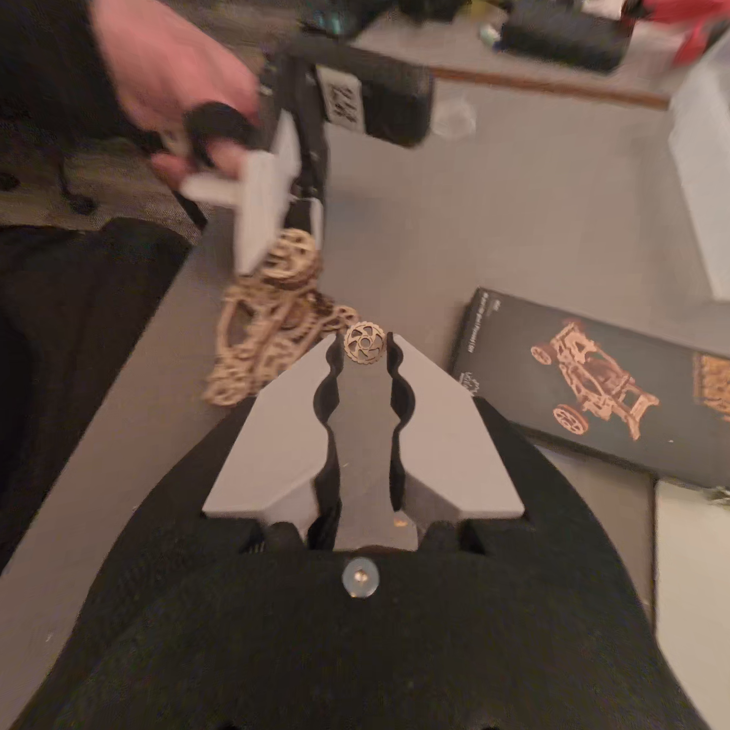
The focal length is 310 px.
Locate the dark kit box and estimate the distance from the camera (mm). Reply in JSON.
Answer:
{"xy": [592, 379], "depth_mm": 200}

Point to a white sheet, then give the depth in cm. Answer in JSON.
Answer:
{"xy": [691, 592], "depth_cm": 17.8}

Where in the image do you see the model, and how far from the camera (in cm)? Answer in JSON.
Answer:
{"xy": [272, 327], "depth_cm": 17.8}

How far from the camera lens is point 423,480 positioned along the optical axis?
0.226 ft

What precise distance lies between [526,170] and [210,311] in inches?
12.71

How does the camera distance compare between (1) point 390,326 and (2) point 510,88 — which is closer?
(1) point 390,326

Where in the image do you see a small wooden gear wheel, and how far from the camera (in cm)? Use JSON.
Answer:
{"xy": [364, 346], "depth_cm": 15.1}

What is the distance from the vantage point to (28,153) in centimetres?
133.5

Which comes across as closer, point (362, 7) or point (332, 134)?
point (332, 134)

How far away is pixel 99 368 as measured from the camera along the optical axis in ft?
0.798

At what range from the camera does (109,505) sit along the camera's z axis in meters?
0.207

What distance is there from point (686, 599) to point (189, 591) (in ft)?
0.884

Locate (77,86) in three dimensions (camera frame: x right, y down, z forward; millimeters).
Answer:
(-176, -170, 187)

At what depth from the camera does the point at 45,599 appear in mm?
189

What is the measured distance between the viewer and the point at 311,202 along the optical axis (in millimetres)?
229

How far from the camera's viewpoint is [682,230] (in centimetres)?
26.7

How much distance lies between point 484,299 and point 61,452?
32.6 cm

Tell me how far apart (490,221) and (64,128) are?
33.2cm

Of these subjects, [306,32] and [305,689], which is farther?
[306,32]

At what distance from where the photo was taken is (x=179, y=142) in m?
0.212

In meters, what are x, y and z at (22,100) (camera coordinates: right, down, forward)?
(-0.220, -0.170, 0.197)
